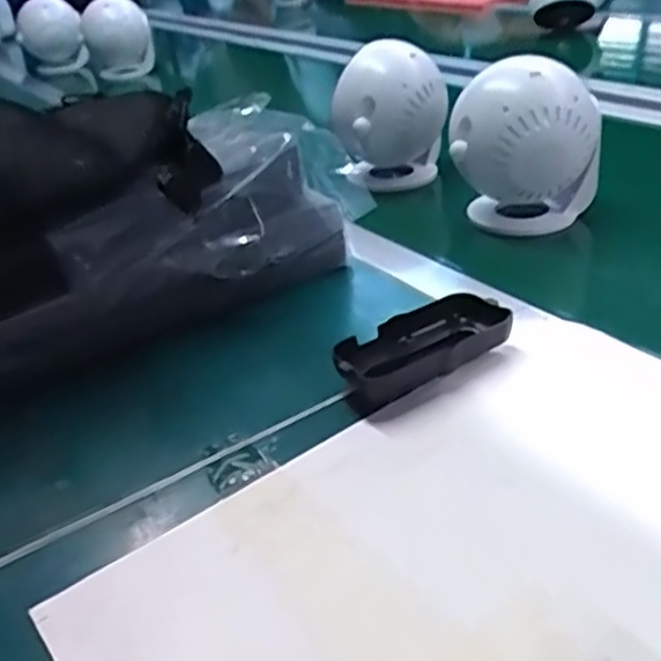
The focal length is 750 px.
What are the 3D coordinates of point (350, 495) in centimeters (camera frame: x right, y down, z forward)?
(1.0, 8.3, 37.6)

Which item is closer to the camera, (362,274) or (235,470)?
(235,470)

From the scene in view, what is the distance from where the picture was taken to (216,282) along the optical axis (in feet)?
1.697

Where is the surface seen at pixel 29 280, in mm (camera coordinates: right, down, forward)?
(-170, -28, 426)

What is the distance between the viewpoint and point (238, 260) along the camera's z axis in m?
0.516

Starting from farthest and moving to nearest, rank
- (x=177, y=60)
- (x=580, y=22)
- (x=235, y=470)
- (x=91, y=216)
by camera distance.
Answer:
1. (x=177, y=60)
2. (x=580, y=22)
3. (x=91, y=216)
4. (x=235, y=470)

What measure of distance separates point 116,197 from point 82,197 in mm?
25

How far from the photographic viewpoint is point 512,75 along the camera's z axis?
59.1 cm

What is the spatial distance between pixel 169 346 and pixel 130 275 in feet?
0.272

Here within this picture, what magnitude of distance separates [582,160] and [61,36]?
1.113 m

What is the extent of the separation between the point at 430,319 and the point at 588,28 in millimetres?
1034

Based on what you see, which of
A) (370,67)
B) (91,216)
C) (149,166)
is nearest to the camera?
(91,216)

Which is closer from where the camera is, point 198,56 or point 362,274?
point 362,274

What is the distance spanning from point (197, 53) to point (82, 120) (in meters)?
2.357

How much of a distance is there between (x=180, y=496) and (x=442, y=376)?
164 mm

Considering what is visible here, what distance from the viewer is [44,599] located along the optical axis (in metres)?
0.340

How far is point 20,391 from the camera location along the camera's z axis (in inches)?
19.31

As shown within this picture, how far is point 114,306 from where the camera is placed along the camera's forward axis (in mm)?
476

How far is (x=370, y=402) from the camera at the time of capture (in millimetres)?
428

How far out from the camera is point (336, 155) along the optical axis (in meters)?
0.596

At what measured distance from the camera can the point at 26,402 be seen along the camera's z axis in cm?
50.0

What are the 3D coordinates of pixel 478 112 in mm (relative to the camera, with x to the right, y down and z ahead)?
(116, -170, 584)
